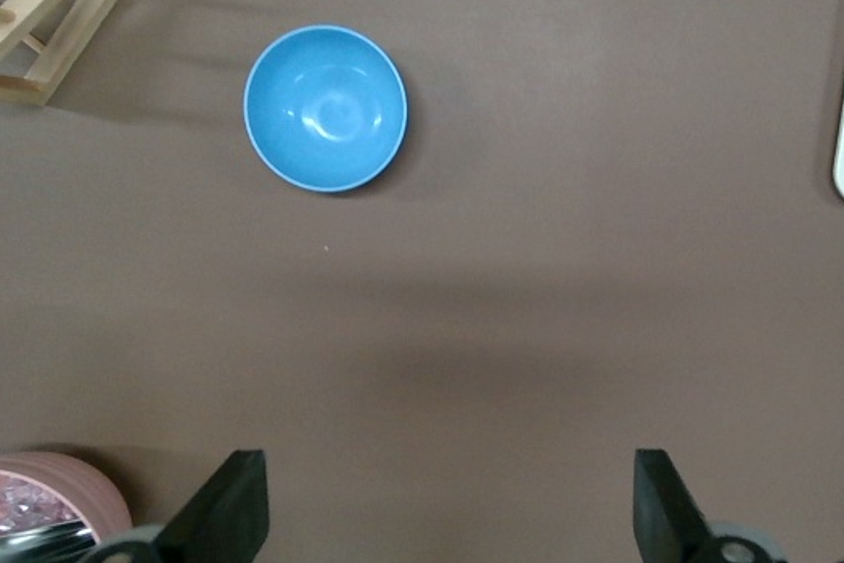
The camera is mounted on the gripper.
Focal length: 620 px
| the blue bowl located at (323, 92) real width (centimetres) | 13.3 |
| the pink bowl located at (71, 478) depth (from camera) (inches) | 21.5 |
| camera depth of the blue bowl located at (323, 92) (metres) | 0.544 |
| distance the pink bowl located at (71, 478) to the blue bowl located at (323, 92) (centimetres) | 40.7 |
